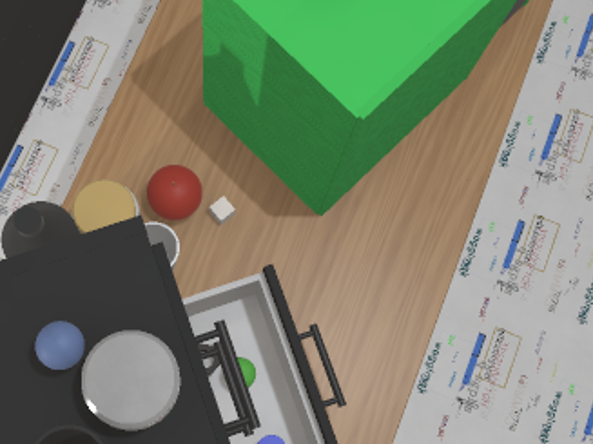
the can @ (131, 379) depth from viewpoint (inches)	33
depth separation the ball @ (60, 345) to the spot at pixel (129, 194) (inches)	17
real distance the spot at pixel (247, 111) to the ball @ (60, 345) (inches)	21
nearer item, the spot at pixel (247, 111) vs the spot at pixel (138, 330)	spot at pixel (138, 330)
